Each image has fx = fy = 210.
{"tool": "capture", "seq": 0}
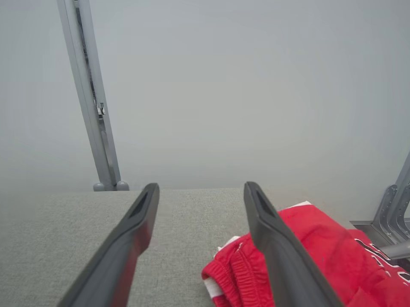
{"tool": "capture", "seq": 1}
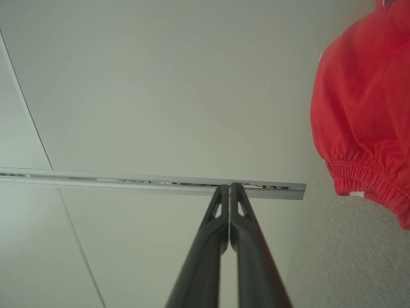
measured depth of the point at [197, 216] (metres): 0.857
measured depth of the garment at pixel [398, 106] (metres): 0.129
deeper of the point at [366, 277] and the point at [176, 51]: point at [176, 51]
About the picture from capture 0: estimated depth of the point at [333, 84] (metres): 0.616
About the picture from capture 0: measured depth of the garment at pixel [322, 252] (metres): 0.190
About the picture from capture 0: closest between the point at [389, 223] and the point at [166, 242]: point at [166, 242]
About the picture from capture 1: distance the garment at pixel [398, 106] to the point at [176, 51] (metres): 0.626
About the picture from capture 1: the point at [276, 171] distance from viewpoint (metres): 0.751
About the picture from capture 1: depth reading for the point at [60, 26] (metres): 0.673
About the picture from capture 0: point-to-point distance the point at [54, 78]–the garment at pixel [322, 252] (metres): 0.726
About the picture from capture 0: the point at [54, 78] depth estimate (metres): 0.585
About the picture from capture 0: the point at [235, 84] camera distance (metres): 0.615
